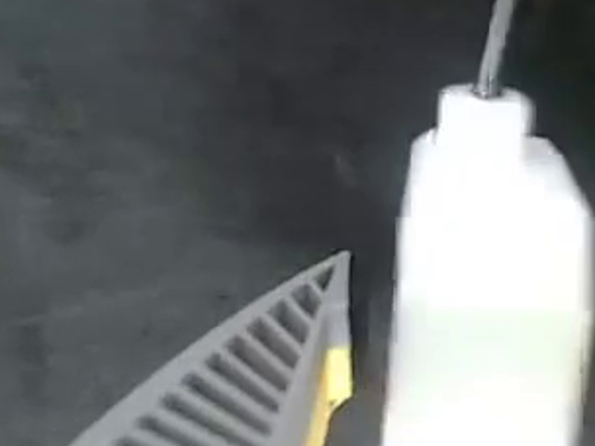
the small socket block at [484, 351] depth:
11.2 centimeters
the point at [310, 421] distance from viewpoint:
11.1 centimeters
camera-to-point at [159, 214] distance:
14.9 centimeters
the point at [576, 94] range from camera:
13.2 centimeters
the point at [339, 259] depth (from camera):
12.7 centimeters
